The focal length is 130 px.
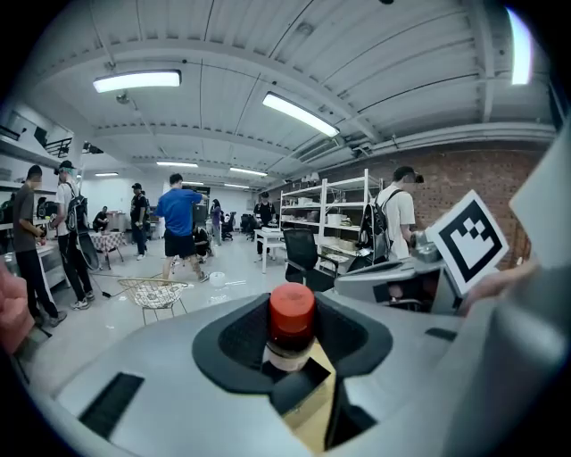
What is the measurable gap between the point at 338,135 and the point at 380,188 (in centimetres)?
137.2

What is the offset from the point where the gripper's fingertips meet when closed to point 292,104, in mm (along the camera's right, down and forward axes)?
(46, -1586, 1229)

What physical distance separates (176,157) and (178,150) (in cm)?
66.3

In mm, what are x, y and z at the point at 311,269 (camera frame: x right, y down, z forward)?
(328, 574, 1783)

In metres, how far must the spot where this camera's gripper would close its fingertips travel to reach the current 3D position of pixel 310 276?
1.594

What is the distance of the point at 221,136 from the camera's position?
249.0cm

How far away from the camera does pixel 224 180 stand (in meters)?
5.125

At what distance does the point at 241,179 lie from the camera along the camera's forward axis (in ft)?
17.294

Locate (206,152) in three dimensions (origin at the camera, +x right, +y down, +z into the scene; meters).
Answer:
(-2.404, -2.227, 3.328)

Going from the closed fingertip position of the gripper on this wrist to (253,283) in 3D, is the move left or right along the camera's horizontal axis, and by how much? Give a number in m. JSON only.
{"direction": "left", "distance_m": 0.591}

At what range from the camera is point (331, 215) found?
2.654 m

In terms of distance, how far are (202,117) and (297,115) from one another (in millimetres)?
1877

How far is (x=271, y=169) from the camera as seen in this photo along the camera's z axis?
4.634 m

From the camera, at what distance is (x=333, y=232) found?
328.7 centimetres

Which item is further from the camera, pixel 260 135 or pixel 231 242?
pixel 231 242

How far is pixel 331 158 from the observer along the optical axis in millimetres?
3007

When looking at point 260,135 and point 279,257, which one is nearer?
point 260,135

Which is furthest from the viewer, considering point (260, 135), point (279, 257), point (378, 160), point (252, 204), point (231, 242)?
point (252, 204)

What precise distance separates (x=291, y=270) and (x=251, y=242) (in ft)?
13.270

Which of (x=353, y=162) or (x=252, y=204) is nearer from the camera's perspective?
(x=353, y=162)

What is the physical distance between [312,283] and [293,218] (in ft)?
8.943

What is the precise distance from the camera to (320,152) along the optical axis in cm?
273.7

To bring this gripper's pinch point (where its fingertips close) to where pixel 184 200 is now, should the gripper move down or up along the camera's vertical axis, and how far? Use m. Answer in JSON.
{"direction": "up", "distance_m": 0.409}

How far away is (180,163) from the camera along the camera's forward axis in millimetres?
3103

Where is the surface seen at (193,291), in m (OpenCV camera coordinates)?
(-1.416, 0.962, 1.660)

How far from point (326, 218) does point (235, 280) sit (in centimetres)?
224.6

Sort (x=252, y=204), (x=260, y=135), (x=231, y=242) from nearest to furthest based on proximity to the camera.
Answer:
(x=260, y=135), (x=231, y=242), (x=252, y=204)
